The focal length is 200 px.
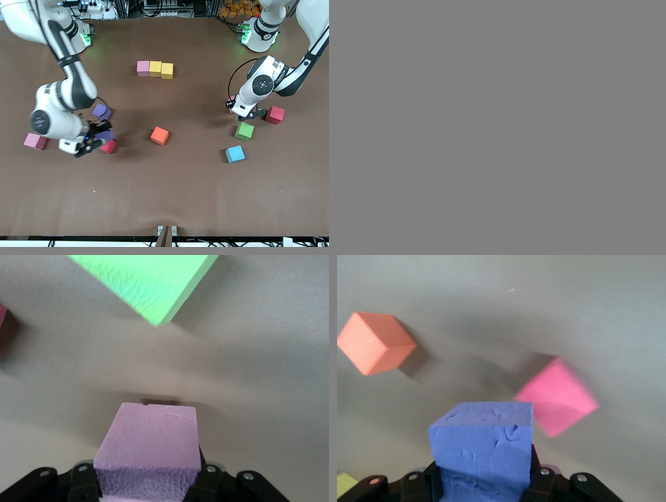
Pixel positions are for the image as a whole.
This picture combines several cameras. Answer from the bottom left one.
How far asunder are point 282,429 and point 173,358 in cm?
12.1

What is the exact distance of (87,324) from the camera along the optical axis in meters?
0.167

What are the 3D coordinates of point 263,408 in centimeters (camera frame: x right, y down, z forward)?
(8.7, 2.5, 17.8)

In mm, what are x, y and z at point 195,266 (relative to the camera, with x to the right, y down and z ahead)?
(14, -54, 93)

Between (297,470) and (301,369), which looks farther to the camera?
(297,470)

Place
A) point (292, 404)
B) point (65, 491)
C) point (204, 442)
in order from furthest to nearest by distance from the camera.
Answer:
point (204, 442)
point (292, 404)
point (65, 491)

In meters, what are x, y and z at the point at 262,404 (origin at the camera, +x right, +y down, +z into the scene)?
(0.086, 0.022, 0.176)

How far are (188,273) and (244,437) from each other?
6.16 inches

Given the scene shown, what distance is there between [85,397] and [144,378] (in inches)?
2.44

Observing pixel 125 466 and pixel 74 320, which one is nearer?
pixel 125 466

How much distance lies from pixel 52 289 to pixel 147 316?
108 mm

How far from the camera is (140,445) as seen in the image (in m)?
0.121

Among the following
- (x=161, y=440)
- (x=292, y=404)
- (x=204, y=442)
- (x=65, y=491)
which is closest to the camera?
(x=65, y=491)

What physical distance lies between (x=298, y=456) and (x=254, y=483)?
0.430 feet

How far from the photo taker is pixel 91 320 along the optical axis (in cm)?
16.6

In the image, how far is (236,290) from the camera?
147 mm

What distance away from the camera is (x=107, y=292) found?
157 mm

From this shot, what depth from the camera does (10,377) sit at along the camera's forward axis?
193 millimetres

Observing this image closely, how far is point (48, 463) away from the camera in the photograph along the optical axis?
22.9 cm

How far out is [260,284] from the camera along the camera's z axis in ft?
0.472

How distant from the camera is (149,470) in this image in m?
0.106

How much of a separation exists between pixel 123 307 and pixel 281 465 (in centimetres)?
21.1
